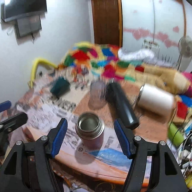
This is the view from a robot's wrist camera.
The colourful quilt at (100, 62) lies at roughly 83 centimetres from the camera.
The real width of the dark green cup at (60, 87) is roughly 9 centimetres.
